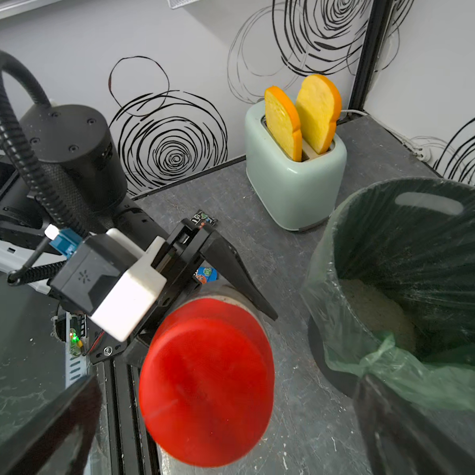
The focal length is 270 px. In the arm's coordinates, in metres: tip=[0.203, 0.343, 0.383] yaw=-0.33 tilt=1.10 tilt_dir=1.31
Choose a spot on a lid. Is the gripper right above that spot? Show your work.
Lid: at (208, 386)
Spot straight below the gripper: (231, 391)
Gap right in the image ≈ -0.009 m
Gap up in the image ≈ 0.001 m
Image right, in the arm's axes = (cos(yaw), sin(yaw)) = (cos(-0.33), sin(-0.33)) = (0.946, -0.324)
Image up, in the arm's axes = (-sin(yaw), cos(yaw)) = (0.324, 0.946)
Move = gap right * image right + gap up * image up = -0.009 * (0.946, -0.324) + 0.001 * (0.324, 0.946) = (-0.008, 0.004) m
Target = tip + move = (0.203, 0.343) + (-0.008, 0.004) = (0.195, 0.347) m
Length of the move = sqrt((-0.008)^2 + 0.004^2) = 0.009 m
Lined up (within 0.02 m)? 0.009 < 0.02, so yes
